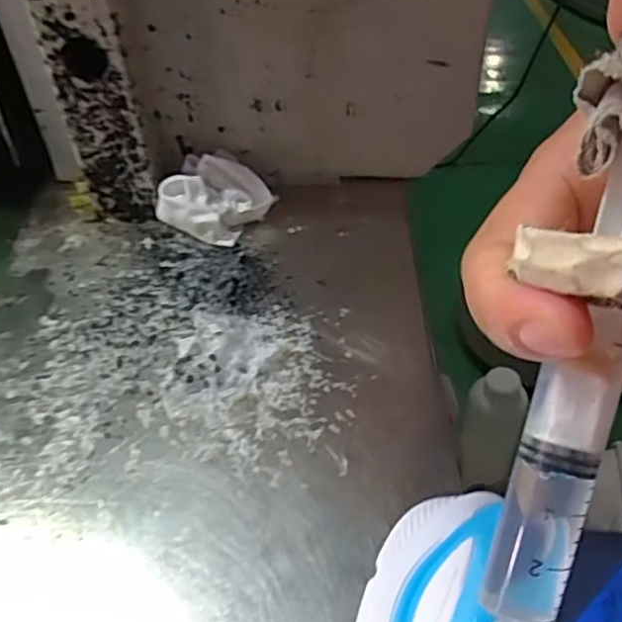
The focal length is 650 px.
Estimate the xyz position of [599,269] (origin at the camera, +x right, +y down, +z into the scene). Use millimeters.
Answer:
(50, -7, 110)

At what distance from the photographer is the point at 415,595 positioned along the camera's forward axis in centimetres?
16.2

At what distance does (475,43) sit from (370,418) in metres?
0.239

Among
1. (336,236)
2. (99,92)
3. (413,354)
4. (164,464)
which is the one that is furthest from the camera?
(336,236)

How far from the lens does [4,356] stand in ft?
1.109

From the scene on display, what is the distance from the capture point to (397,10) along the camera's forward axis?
0.379 metres

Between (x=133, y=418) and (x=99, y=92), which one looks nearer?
(x=133, y=418)

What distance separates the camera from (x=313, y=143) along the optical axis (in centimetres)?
43.4

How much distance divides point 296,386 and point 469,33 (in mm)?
233

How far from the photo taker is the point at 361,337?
13.45 inches

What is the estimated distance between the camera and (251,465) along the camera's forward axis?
0.285 meters

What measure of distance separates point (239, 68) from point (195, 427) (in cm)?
21.8

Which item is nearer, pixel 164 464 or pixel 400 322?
pixel 164 464

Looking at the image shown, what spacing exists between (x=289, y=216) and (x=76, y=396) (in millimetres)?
173

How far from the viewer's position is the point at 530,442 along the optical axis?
0.422 ft

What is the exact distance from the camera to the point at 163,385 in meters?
0.320

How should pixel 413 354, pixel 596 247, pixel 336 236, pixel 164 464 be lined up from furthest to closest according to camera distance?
pixel 336 236, pixel 413 354, pixel 164 464, pixel 596 247

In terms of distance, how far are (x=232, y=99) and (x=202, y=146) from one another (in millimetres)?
37

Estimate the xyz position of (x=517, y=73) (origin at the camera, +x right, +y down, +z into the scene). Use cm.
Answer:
(33.7, -37.8, 107.5)

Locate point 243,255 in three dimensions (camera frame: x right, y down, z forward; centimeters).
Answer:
(-3.7, -3.0, 38.9)

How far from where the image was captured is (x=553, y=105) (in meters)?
1.096

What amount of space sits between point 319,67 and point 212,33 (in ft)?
0.204
